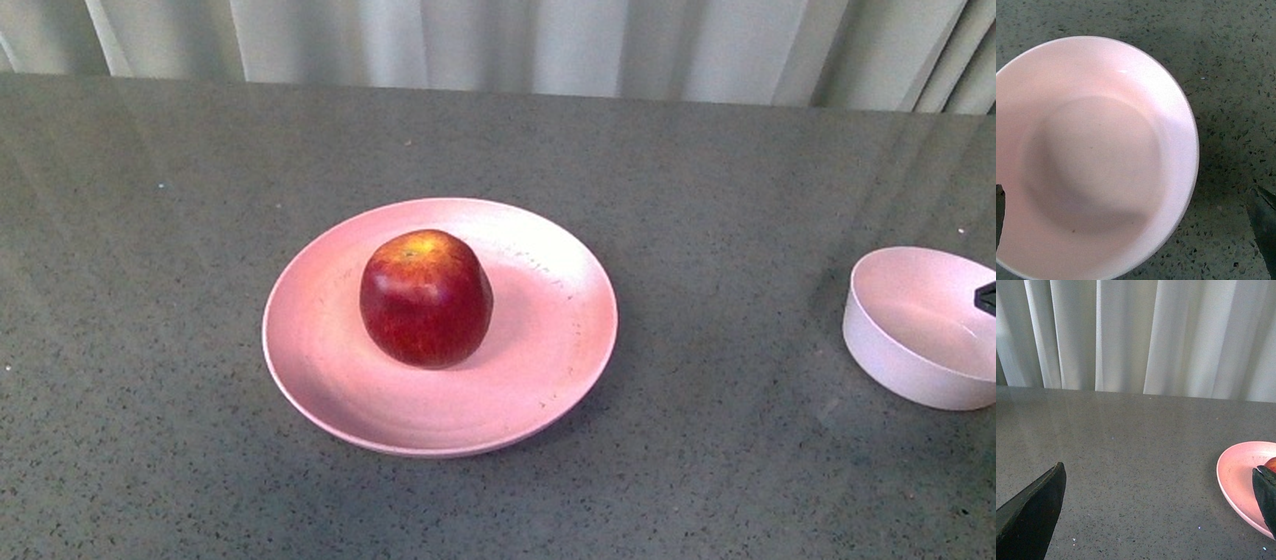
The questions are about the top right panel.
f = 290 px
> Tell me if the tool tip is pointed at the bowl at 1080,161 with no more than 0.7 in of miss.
No
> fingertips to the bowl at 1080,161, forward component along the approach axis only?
Approx. 2.6 in
